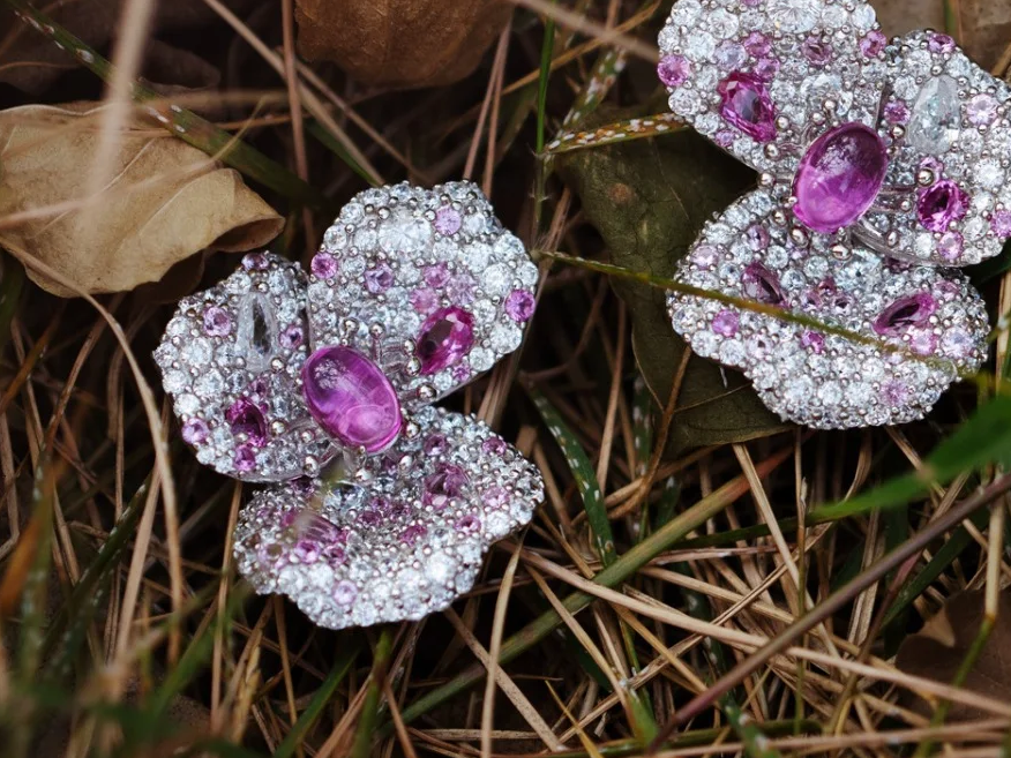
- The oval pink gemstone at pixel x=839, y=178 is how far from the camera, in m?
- 0.112m
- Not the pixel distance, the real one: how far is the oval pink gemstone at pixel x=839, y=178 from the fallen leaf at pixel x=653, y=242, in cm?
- 1.2cm
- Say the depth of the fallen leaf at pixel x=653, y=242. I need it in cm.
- 11.8cm
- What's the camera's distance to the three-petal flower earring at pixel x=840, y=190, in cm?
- 11.2cm
